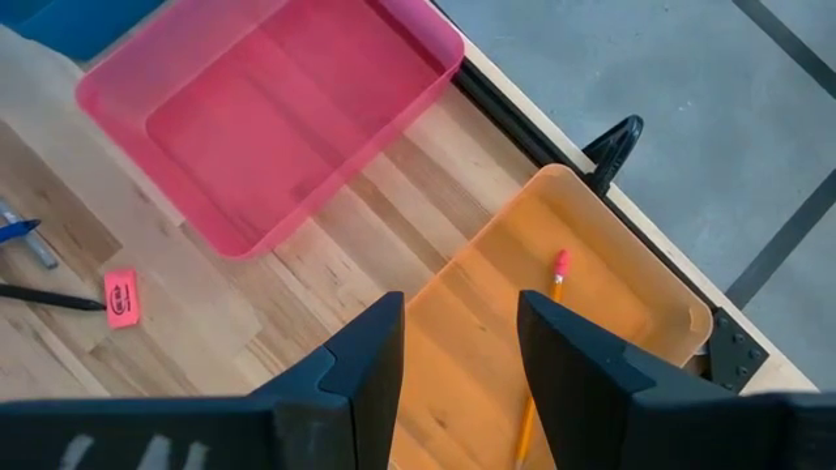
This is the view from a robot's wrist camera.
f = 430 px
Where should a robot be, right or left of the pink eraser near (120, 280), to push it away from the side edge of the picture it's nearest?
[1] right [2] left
2
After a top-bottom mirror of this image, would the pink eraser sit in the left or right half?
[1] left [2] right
1
